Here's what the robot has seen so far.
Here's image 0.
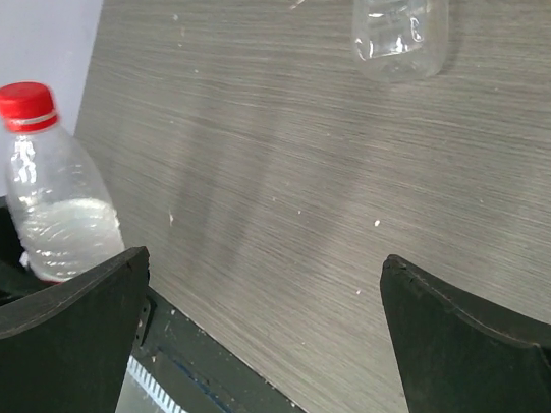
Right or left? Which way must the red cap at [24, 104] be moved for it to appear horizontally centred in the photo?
Right.
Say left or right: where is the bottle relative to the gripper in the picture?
Left.
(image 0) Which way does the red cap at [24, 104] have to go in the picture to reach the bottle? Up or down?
Down.
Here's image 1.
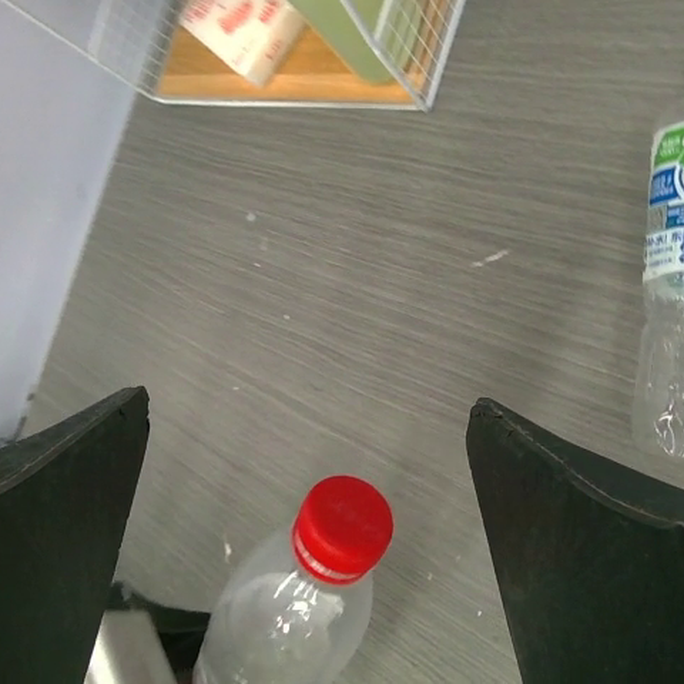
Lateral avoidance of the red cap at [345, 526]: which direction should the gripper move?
Left.
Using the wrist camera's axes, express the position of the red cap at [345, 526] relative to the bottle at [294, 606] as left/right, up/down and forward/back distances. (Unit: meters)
0.017 metres to the right / 0.036 metres up / 0.022 metres back.
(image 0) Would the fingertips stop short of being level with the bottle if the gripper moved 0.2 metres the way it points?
Nope.
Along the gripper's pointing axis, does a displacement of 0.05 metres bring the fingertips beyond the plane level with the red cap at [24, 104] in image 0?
Nope.
